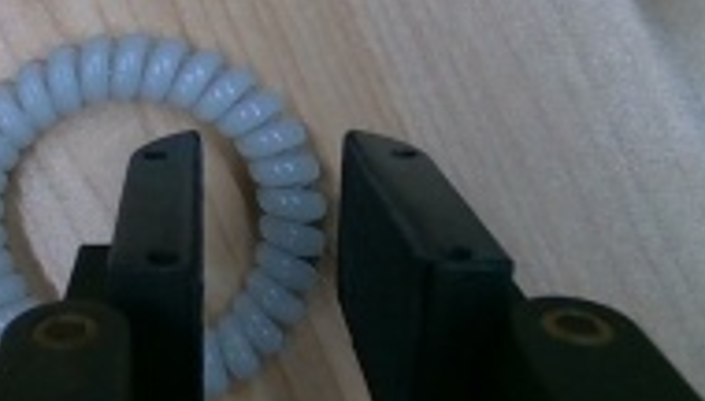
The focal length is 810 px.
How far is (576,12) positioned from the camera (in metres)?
0.118

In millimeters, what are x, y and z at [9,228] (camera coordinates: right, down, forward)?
(-50, 4, 111)

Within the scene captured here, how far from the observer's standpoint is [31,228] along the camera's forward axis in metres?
0.111

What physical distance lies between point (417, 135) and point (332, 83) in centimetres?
1.4

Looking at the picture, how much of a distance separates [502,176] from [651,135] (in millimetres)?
21

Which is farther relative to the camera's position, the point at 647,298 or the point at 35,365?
the point at 647,298

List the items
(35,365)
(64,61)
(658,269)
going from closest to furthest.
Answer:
(35,365), (64,61), (658,269)

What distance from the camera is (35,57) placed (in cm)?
10.8

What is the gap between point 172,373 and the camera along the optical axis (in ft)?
0.233

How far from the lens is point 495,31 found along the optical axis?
0.383 feet

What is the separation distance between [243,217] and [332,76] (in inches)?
0.93

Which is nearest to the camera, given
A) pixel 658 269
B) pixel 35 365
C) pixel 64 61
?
pixel 35 365

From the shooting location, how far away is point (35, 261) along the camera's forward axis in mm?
112

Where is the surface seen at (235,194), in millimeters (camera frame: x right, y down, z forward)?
(-17, -1, 115)

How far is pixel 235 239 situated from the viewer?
0.116 m

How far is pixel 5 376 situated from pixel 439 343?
0.122ft

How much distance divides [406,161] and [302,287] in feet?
0.088

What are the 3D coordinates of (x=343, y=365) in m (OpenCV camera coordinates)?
(-0.002, 0.024, 0.121)

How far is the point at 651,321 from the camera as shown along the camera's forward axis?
12.6 centimetres

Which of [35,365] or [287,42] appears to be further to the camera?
[287,42]

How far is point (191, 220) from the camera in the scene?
3.00 inches

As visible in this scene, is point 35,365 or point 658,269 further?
point 658,269

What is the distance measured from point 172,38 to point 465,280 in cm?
5.8
